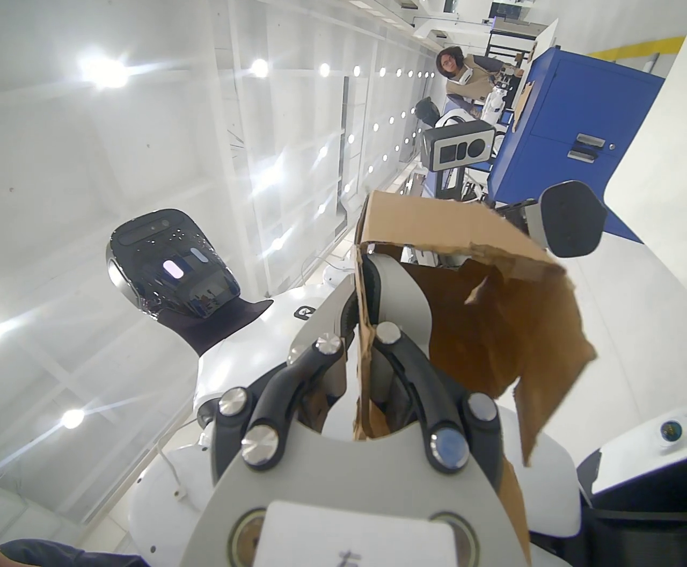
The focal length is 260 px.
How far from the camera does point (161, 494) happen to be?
0.819 ft

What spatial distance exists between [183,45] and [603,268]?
444.7 centimetres

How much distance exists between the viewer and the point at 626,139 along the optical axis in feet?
3.064

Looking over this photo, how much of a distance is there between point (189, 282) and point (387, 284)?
1.407ft

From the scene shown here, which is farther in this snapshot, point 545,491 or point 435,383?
point 545,491

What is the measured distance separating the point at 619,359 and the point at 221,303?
1.659m

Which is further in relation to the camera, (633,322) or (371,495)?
(633,322)

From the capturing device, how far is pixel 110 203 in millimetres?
2617

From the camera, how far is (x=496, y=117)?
1854 millimetres

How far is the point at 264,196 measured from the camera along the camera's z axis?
14.145 feet

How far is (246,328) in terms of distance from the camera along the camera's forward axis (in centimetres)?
41.0

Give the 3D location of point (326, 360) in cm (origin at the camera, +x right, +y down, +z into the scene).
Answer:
(-0.7, 2.7, 8.1)

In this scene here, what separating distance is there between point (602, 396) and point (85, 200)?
4293mm

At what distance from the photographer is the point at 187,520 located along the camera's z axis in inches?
9.35

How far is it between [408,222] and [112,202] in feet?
12.118

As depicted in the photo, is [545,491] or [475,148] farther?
[545,491]

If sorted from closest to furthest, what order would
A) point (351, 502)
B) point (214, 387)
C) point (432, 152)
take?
point (351, 502), point (432, 152), point (214, 387)

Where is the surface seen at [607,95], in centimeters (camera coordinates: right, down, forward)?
(97.1, -66.7, 88.6)

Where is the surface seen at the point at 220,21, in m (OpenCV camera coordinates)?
(-1.601, -3.121, 2.951)

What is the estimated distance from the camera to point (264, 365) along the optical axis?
0.348m

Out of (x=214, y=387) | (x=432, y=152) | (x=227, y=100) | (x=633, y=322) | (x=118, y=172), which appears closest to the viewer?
(x=432, y=152)

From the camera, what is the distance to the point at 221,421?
0.067 m

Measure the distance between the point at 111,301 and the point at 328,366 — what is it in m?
3.769
